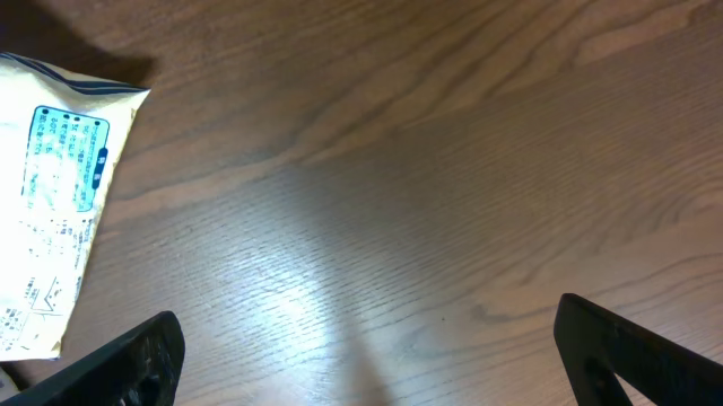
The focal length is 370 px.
How big is the sideways gap from the hand to the white bag @ (50, 213), and which way?
[A] 180 millimeters right
[B] 180 millimeters left
B
the depth at the white bag @ (50, 213)?
[A] 212 millimeters
[B] 56 millimeters
[C] 29 millimeters
[D] 109 millimeters
A
